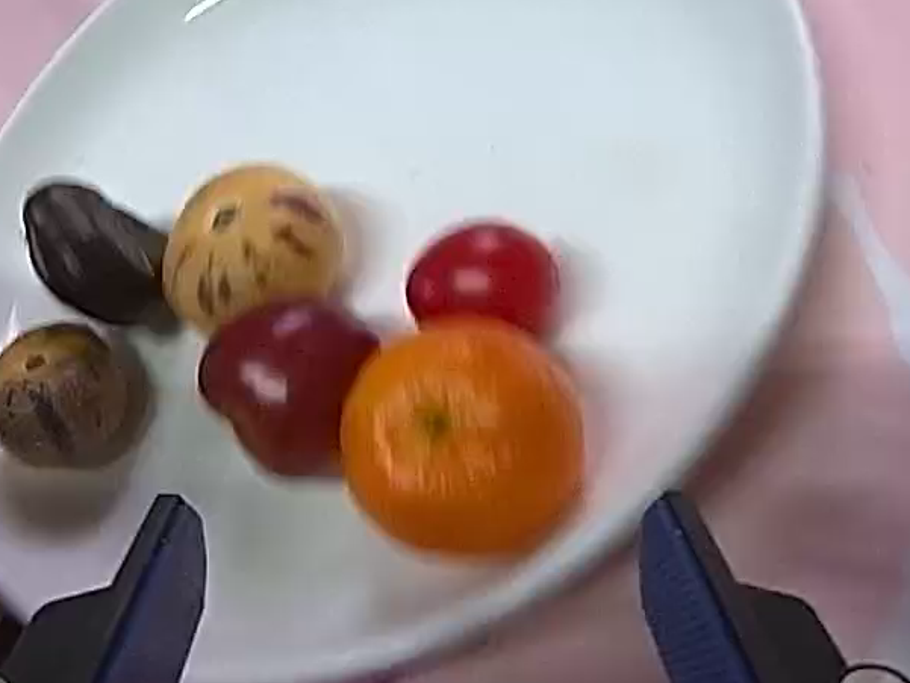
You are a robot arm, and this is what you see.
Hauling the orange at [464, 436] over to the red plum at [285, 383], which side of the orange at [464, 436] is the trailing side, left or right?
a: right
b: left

a

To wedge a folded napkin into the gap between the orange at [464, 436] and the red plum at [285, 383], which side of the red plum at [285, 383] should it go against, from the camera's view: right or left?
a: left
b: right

b

